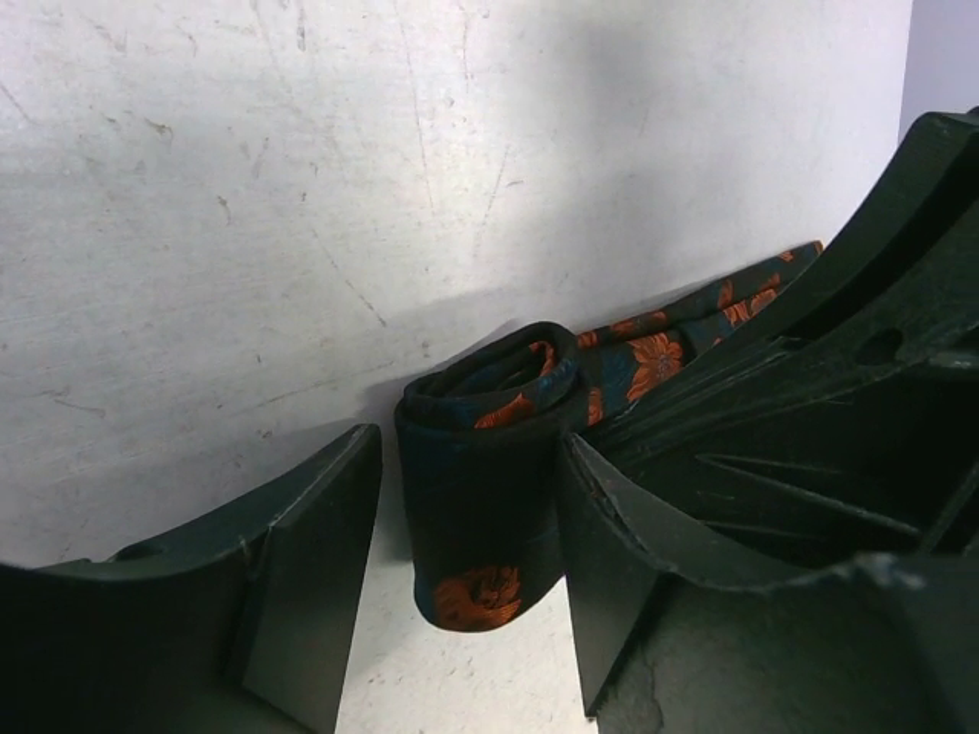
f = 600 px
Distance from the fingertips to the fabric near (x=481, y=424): 12 mm.
